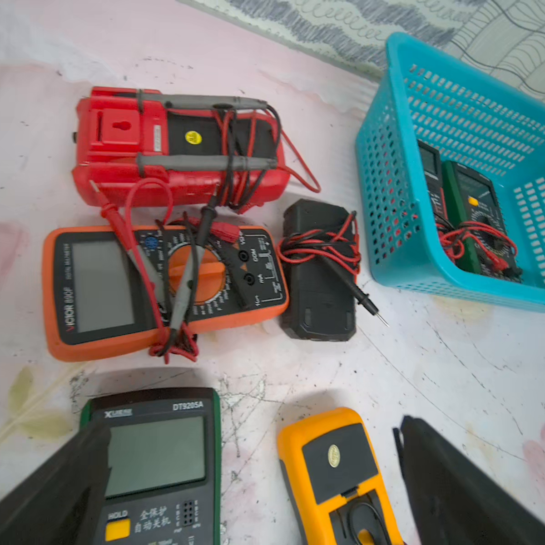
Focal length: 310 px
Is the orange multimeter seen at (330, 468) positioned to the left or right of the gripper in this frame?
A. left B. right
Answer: B
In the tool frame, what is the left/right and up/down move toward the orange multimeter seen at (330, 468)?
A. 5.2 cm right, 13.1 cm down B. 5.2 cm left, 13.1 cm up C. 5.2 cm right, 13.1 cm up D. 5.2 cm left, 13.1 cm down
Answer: A
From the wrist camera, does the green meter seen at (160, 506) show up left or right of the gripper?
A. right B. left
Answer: B
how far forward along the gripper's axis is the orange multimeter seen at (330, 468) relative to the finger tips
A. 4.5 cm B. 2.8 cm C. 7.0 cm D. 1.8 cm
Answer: C
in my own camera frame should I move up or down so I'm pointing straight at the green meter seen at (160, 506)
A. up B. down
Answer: B
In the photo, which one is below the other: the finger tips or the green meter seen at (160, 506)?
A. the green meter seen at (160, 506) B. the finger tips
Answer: A
